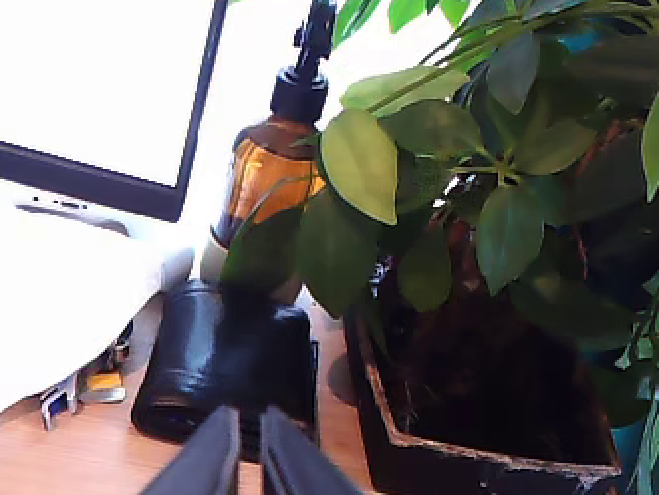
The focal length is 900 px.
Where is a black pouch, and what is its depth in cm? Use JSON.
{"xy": [219, 356], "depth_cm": 48.7}
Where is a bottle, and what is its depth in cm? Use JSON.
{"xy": [272, 171], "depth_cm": 51.1}
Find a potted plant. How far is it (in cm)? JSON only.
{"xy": [521, 181], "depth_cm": 36.9}
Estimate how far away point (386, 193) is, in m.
0.387
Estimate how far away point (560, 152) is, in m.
0.359
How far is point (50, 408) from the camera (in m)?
0.456
